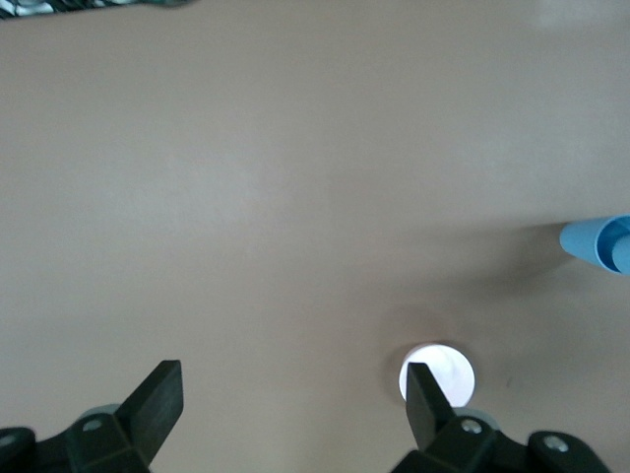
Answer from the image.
Could you check if the spot at pixel (290, 219) is closer to the camera than 0.39 m? (yes/no)

no

I'd like to know the distance between the spot at pixel (1, 180) and the spot at pixel (290, 219). Answer in m. Round it.

0.51 m

Guess how far the spot at pixel (583, 365) is from the lens. Answer in m. Round it.

0.63 m

What's the camera's distance to the spot at pixel (298, 310)? Answer in m. Round it.

0.65 m

Let me know whether the spot at pixel (393, 435) is farther from the camera than 1.6 m. (yes/no)

no

Estimate how far from the lens the spot at pixel (399, 83) is. Answer in m. Round it.

0.61 m

